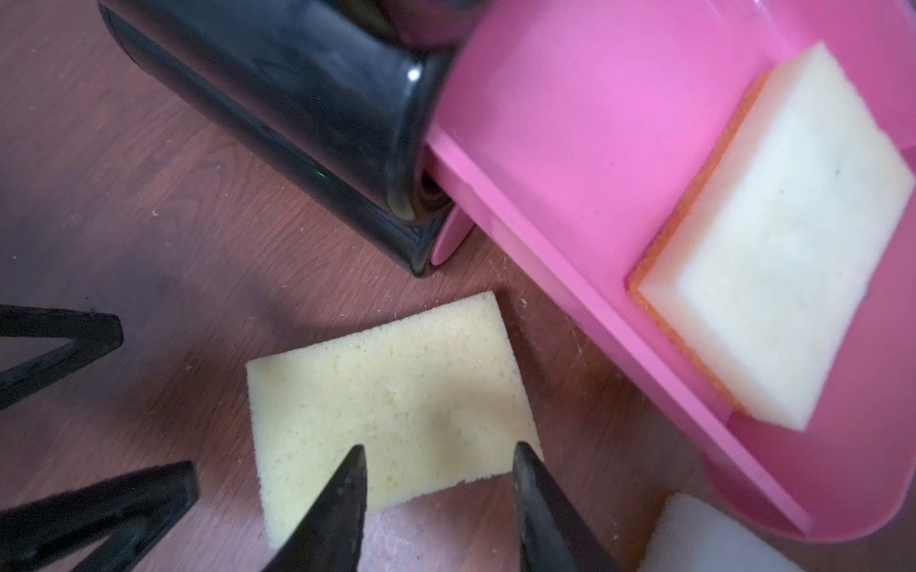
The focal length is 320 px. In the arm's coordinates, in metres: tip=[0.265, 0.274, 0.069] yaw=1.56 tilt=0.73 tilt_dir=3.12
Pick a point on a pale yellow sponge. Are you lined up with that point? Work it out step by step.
Pale yellow sponge: pixel (411, 388)
Spot straight below the gripper: (442, 438)
Gap right in the picture ≈ -0.013 m
Gap up in the picture ≈ 0.019 m
Picture right, in the arm's axes = (cos(yaw), sin(yaw)) = (cos(1.56), sin(1.56)) = (0.011, 1.000)
Picture up, in the arm's axes = (-sin(yaw), cos(yaw)) = (-1.000, 0.011)
Move = gap right × picture right + gap up × picture up = -0.013 × (0.011, 1.000) + 0.019 × (-1.000, 0.011) = (-0.019, -0.013) m
Goal = tip + move = (0.265, 0.274) + (-0.019, -0.013) = (0.246, 0.261) m
Distance to move = √((-0.019)² + (-0.013)²) = 0.023 m
Lined up (within 0.02 m)? 0.023 ≥ 0.02, so no
